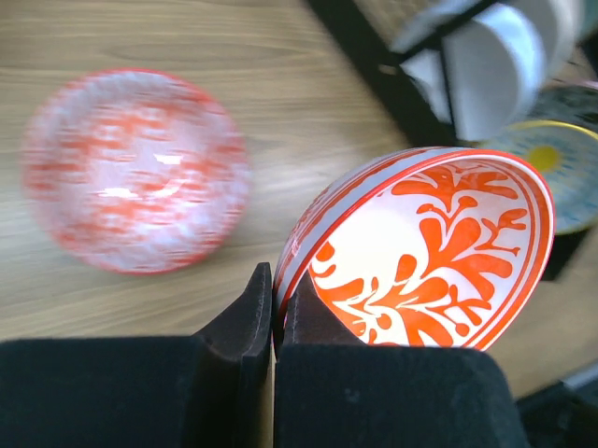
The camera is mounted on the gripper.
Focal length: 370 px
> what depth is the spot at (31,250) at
Roughly 25.2 cm.
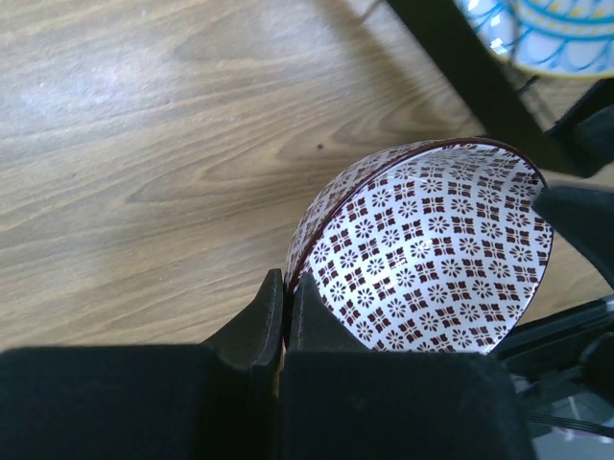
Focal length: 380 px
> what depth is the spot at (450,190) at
Roughly 16.3 cm.
